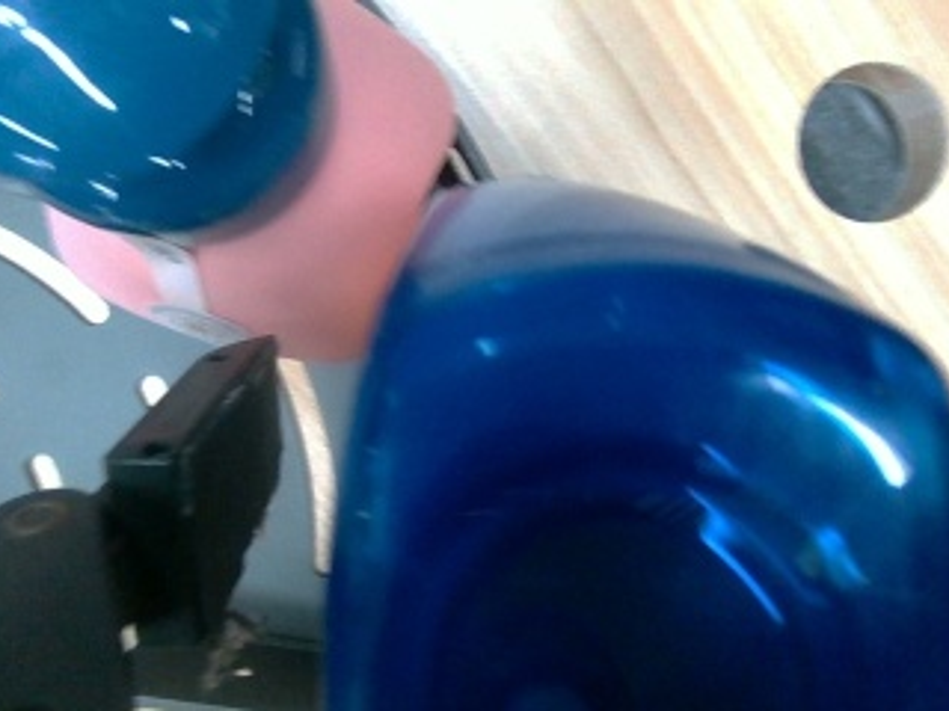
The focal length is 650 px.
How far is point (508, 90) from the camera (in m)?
0.195
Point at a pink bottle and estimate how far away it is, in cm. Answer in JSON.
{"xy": [339, 250], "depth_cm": 9.4}
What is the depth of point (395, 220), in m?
0.091
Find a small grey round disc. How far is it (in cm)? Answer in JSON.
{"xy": [876, 140], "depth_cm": 20.7}
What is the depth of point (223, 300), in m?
0.098
